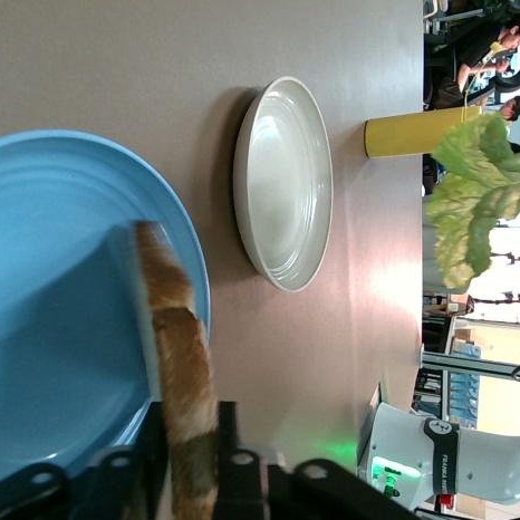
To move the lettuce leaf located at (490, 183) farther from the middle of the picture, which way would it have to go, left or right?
right
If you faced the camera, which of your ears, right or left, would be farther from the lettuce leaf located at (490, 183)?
right
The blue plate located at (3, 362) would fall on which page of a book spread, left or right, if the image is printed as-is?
left
